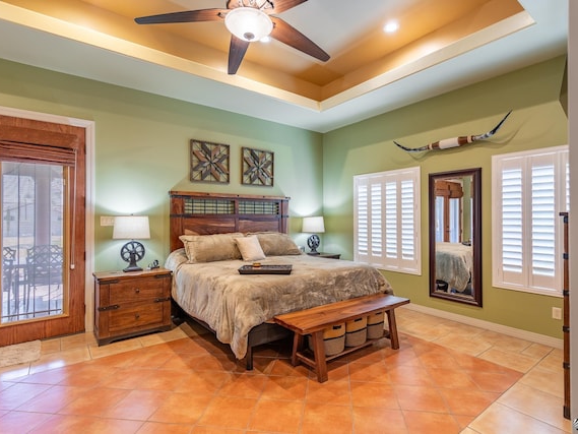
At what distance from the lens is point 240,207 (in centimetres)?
494

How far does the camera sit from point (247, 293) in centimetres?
271

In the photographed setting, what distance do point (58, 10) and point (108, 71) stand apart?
649 mm

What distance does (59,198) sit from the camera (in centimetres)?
364

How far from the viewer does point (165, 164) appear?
4336 mm

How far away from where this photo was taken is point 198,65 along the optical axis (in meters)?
3.74

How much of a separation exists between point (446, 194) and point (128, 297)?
402 centimetres

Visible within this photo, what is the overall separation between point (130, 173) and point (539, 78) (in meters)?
4.76

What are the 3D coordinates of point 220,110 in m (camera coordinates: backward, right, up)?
(-4.81, -1.01, 1.59)

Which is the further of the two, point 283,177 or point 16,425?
point 283,177

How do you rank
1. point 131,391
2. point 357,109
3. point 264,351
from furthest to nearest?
point 357,109 → point 264,351 → point 131,391

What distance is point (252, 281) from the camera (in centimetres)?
285

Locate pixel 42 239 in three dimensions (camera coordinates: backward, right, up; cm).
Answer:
(-355, -268, -24)

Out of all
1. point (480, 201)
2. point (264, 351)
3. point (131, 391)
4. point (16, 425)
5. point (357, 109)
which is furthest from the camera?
point (357, 109)

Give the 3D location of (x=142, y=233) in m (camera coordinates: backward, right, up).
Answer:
(-3.70, -1.67, -0.19)

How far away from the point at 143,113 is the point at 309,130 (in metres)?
2.82

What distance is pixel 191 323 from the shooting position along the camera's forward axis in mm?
4020

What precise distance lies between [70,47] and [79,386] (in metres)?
3.06

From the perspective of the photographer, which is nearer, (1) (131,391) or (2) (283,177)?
(1) (131,391)

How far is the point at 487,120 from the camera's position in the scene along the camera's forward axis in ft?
12.3

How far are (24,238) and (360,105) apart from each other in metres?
4.38

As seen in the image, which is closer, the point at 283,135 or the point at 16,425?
the point at 16,425

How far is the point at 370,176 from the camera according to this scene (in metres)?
5.10
